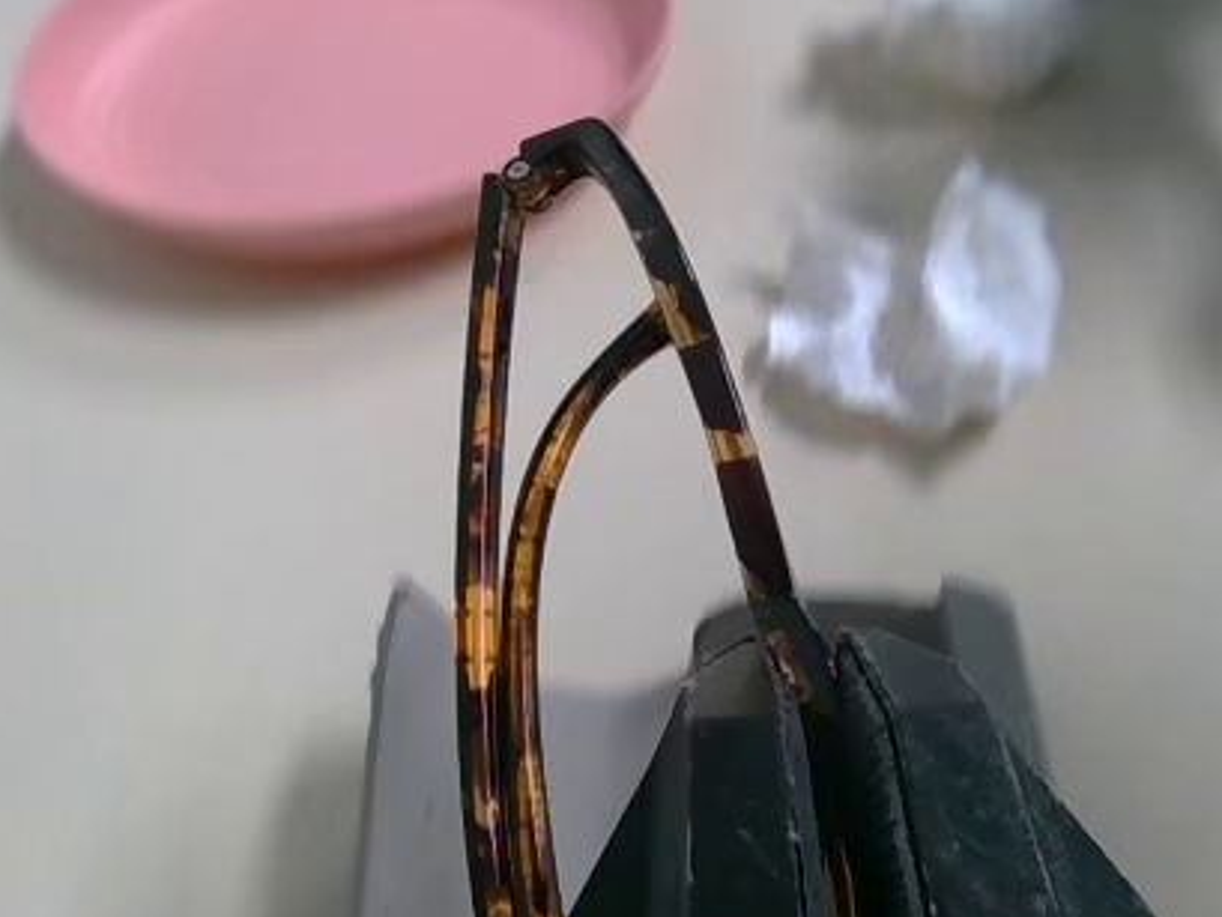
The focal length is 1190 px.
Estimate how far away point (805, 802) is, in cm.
7.0
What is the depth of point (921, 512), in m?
0.25
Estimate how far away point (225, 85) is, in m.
0.36
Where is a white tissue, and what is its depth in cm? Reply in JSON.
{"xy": [921, 339], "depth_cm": 25.4}
